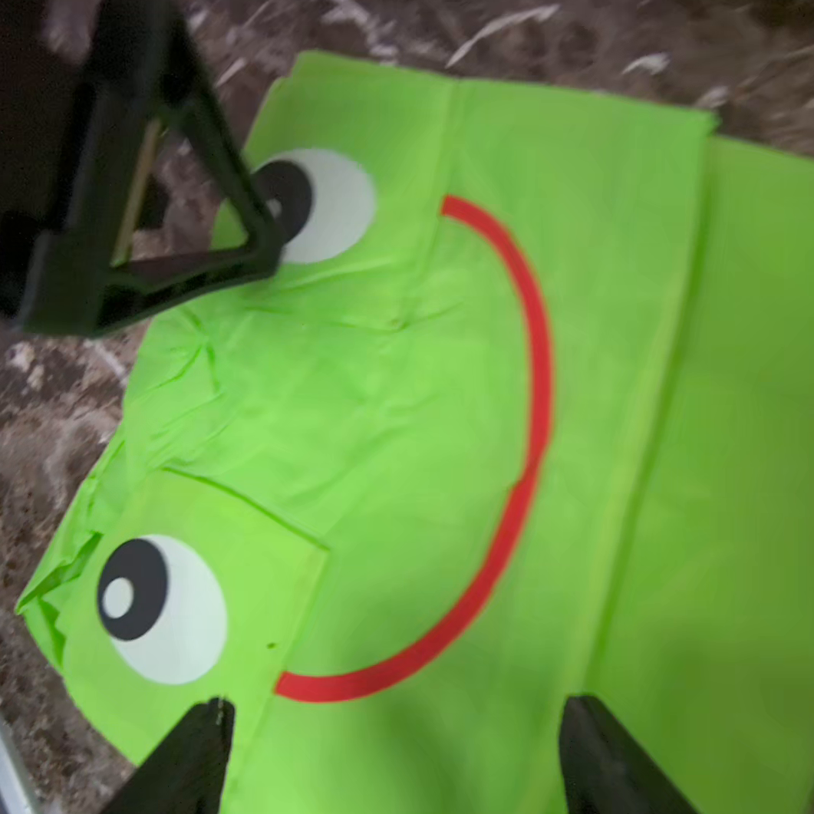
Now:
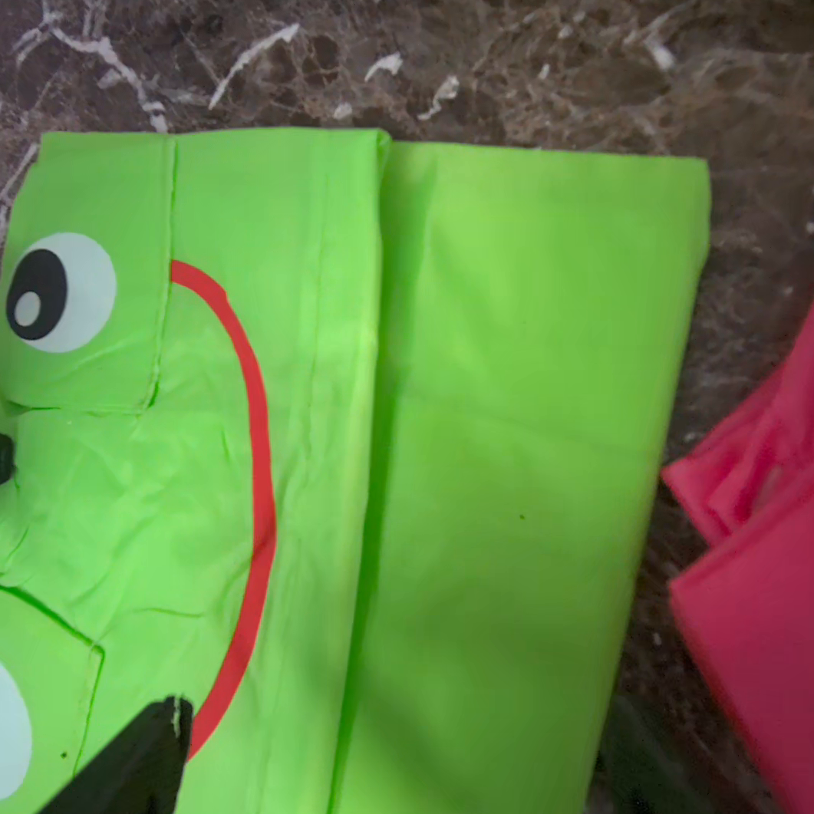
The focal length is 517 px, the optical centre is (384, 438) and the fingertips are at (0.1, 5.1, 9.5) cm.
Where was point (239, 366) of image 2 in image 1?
[520, 301]
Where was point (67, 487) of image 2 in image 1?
[293, 388]
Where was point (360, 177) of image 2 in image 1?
[686, 153]
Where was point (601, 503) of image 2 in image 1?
out of view
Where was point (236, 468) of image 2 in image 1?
[506, 395]
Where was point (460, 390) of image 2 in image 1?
[740, 361]
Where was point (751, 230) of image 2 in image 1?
out of view
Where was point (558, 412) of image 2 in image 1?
out of view
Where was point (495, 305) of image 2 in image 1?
[783, 297]
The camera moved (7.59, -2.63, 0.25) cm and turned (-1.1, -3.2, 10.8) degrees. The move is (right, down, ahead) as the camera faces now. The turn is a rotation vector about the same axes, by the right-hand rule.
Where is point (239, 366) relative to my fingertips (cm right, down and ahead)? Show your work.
Match in image 1: (520, 301)
Lens distortion: small
Corrected for the turn = (520, 301) rotated by (1.1, 3.2, -10.8) degrees = (522, 262)
Shift in x = 522 - 239 = 283 px
Pixels from centre = 522 - 384 = 138 px
Depth = (focal length × move right - pixels from centre × move ahead) / shift = (517 × 7.59 - 138 × 0.25) / 283 = (3924.03 - 34.5) / 283 = 3889.53 / 283 = 13.7 cm
Right of the camera = (x - centre x) × depth / focal length = (239 - 384) × 13.7 / 517 = -3.8 cm
Down from the camera = (y - centre y) × depth / focal length = (366 - 438) × 13.7 / 517 = -1.9 cm
Offset = (right, down, depth) - fingertips = (-3.8, -1.9, 13.7) - (0.1, 5.1, 9.5) = (-3.9, -7.0, 4.2) cm
Between the fingers? no
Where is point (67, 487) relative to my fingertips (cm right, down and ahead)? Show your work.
Match in image 1: (293, 388)
Lens distortion: small
Corrected for the turn = (293, 388) rotated by (1.1, 3.2, -10.8) degrees = (314, 394)
Shift in x = 314 - 67 = 247 px
Pixels from centre = 314 - 384 = -70 px
Depth = (focal length × move right - pixels from centre × move ahead) / shift = (517 × 7.59 - (-70) × 0.25) / 247 = (3924.03 - (-17.5)) / 247 = 3941.53 / 247 = 16.0 cm
Right of the camera = (x - centre x) × depth / focal length = (67 - 384) × 16.0 / 517 = -9.8 cm
Down from the camera = (y - centre y) × depth / focal length = (487 - 438) × 16.0 / 517 = 1.5 cm
Offset = (right, down, depth) - fingertips = (-9.8, 1.5, 16.0) - (0.1, 5.1, 9.5) = (-9.9, -3.6, 6.5) cm
Between the fingers? no
